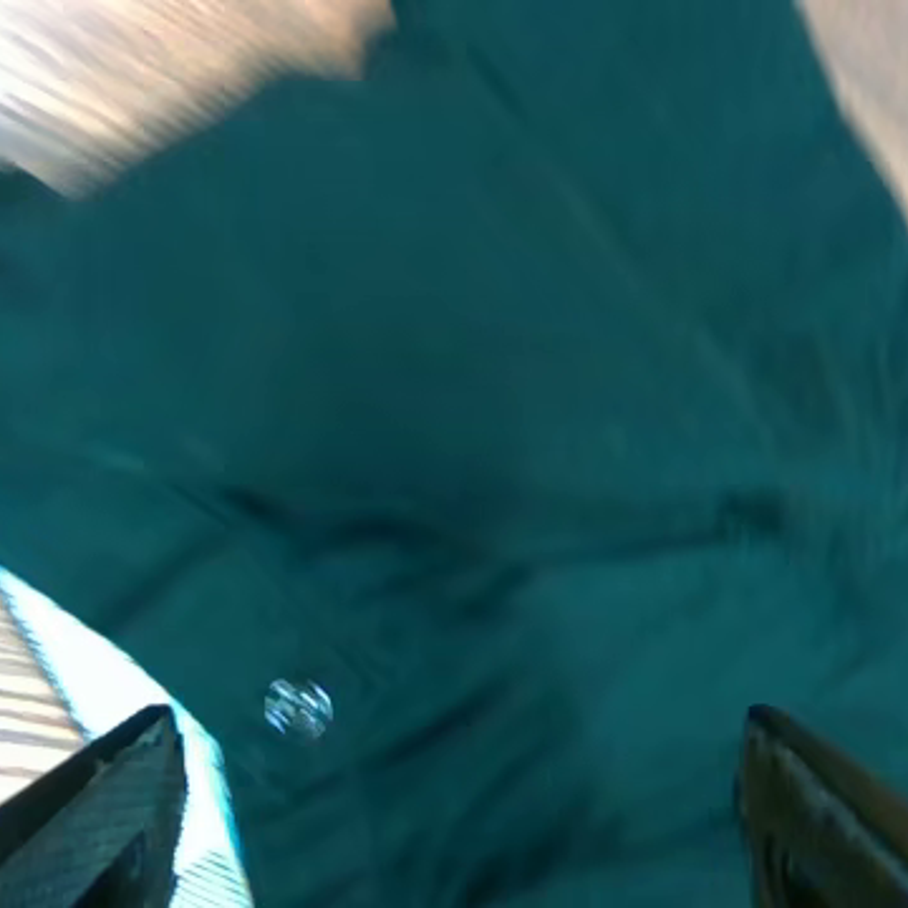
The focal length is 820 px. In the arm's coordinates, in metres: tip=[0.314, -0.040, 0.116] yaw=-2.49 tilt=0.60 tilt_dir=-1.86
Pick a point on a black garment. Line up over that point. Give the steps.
Black garment: pixel (430, 407)
Going straight down, the gripper lands at: (215, 533)
Gap right in the image: about 0.060 m
Gap up in the image: about 0.031 m
Image right, in the arm's axes = (cos(yaw), sin(yaw)) = (cos(-2.49), sin(-2.49)) = (-0.795, -0.606)
Image up, in the arm's axes = (-sin(yaw), cos(yaw)) = (0.606, -0.795)
Move = gap right * image right + gap up * image up = 0.060 * (-0.795, -0.606) + 0.031 * (0.606, -0.795) = (-0.029, -0.061) m
Goal = tip + move = (0.314, -0.040) + (-0.029, -0.061) = (0.285, -0.101) m
Length of the move = sqrt((-0.029)^2 + (-0.061)^2) = 0.068 m
Lined up before moving (within 0.02 m)? 0.068 >= 0.02, so no
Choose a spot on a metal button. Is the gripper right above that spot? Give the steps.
Metal button: pixel (296, 702)
Going straight down, the gripper lands at: (215, 533)
Gap right in the image: about 0.020 m
Gap up in the image: about -0.049 m
Image right, in the arm's axes = (cos(yaw), sin(yaw)) = (cos(-2.49), sin(-2.49)) = (-0.795, -0.606)
Image up, in the arm's axes = (-sin(yaw), cos(yaw)) = (0.606, -0.795)
Move = gap right * image right + gap up * image up = 0.020 * (-0.795, -0.606) + (-0.049) * (0.606, -0.795) = (-0.046, 0.027) m
Goal = tip + move = (0.314, -0.040) + (-0.046, 0.027) = (0.268, -0.013) m
Length of the move = sqrt((-0.046)^2 + 0.027^2) = 0.053 m
Lined up (within 0.02 m)? 0.053 >= 0.02, so no
